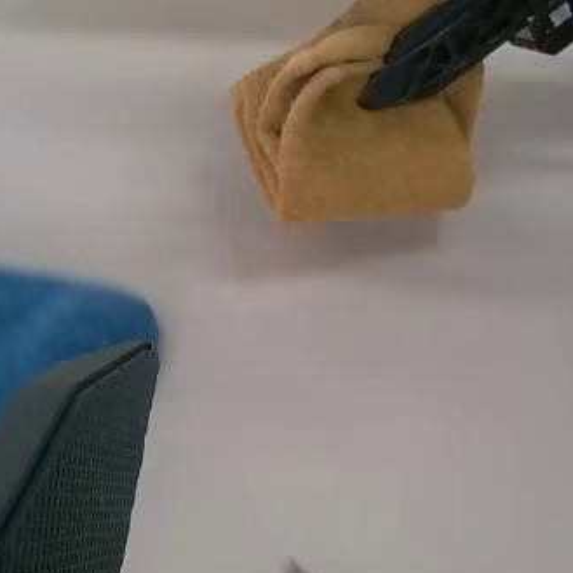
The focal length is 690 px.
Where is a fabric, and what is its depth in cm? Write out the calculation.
Location: (331, 161)
Endpoints: (349, 9), (371, 217)
Span in the image = sqrt((371 - 349)^2 + (217 - 9)^2) = 209 px
Physical span: about 7.7 cm
Depth = focal length * physical span / span in the image = 690 * 7.7 / 209 = 25.4 cm
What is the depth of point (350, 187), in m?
0.251
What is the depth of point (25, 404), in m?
0.076
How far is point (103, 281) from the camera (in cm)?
26.1
